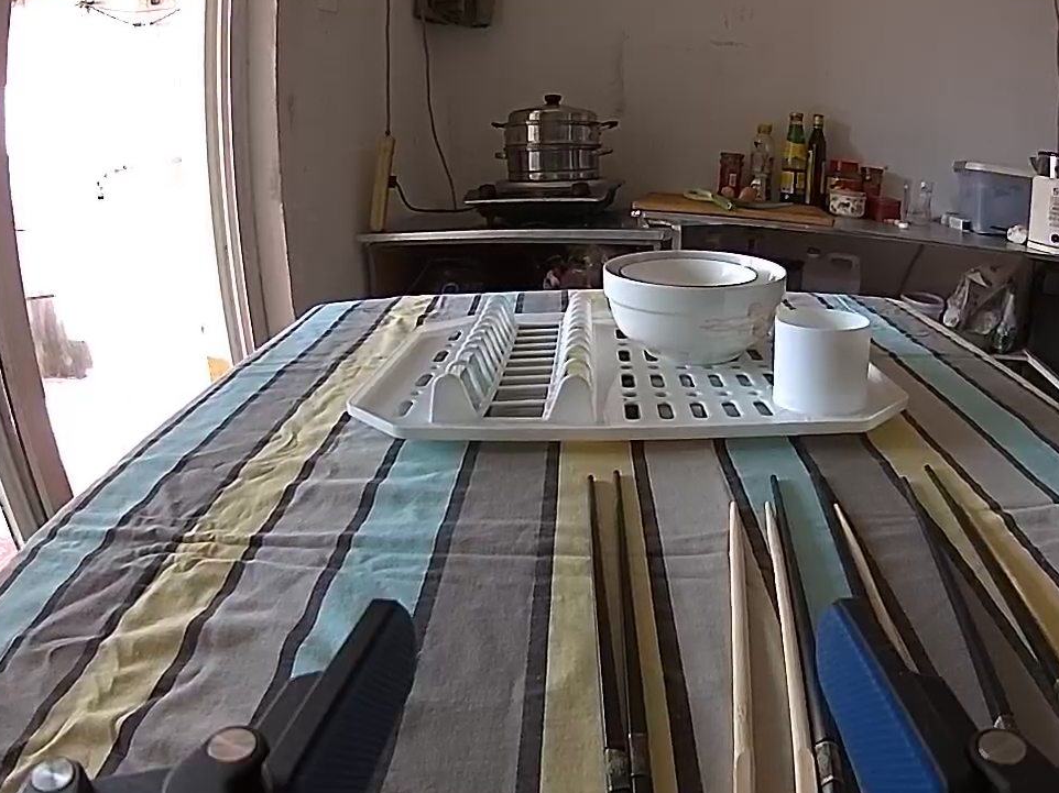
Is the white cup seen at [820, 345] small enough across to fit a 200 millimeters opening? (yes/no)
yes
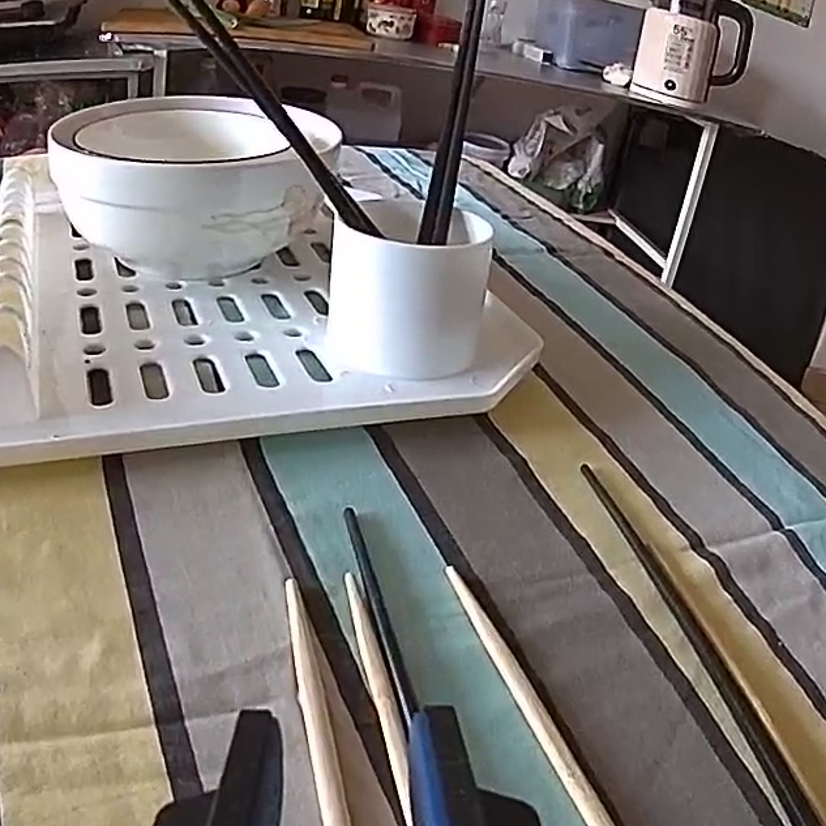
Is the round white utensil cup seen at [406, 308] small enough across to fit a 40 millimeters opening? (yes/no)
no
